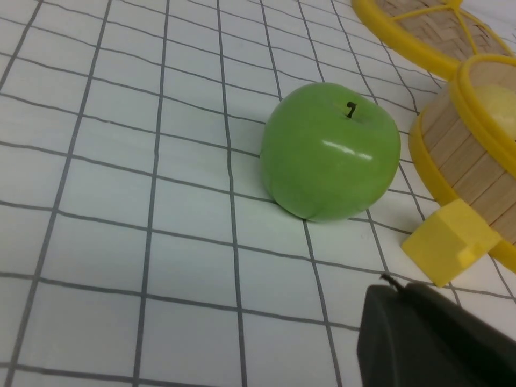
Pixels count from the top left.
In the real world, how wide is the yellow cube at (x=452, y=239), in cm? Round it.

5

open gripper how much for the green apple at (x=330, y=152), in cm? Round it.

8

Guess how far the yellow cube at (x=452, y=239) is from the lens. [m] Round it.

0.28

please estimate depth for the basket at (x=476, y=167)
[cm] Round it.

33

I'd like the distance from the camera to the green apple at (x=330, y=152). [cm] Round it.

25

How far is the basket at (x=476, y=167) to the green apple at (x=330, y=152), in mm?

143

